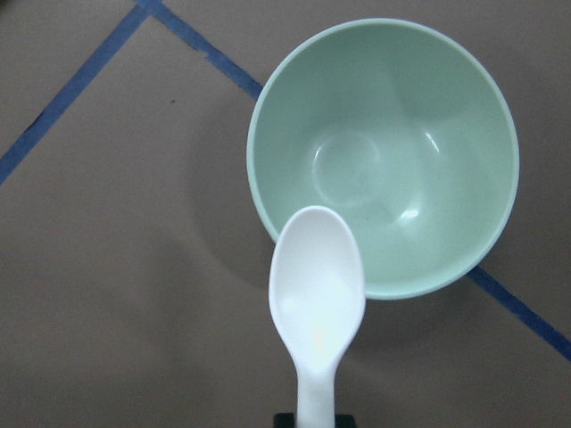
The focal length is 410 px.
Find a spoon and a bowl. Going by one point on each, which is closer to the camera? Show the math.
Spoon: pixel (316, 272), depth ≈ 15.6 cm
Bowl: pixel (381, 125), depth ≈ 24.2 cm
Comparison: 15.6 < 24.2
Closer to the camera: spoon
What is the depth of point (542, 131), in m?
0.263
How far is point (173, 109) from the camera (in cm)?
24.4
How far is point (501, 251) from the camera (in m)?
0.257
